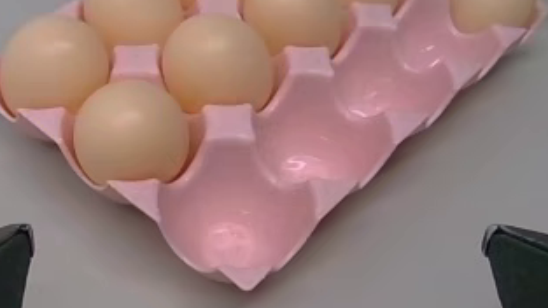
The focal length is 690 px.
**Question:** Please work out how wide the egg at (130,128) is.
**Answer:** 36 millimeters

